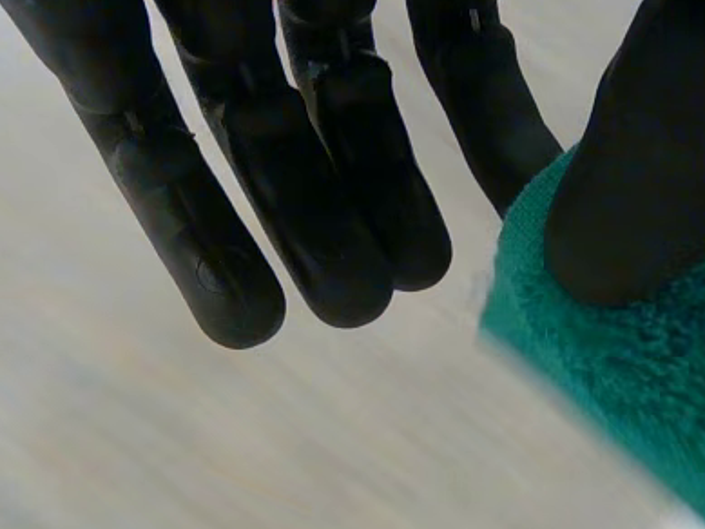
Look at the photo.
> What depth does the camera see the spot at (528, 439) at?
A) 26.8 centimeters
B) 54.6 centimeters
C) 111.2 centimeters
B)
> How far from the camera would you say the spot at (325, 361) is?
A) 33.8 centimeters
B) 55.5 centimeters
B)
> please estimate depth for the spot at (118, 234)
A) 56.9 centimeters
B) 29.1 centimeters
A)
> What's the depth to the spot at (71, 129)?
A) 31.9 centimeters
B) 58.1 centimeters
B)
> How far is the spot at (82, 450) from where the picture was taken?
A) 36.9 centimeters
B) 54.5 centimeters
B)
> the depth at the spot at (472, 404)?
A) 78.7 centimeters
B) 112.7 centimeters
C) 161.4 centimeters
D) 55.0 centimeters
D)
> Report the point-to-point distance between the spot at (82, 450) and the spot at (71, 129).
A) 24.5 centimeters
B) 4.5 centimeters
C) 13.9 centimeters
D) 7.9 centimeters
A)
